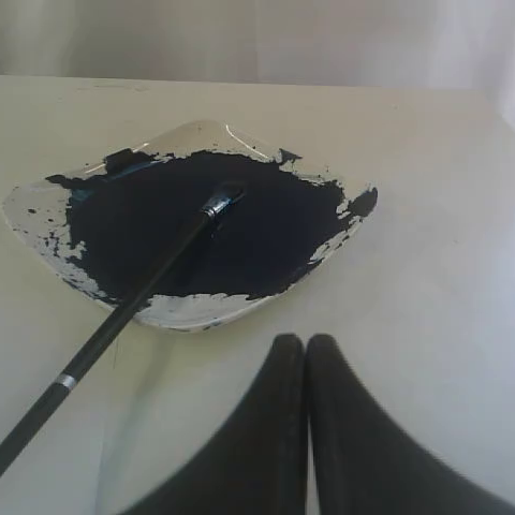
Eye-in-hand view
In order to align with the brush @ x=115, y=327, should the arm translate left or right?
left

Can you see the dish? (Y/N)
Y

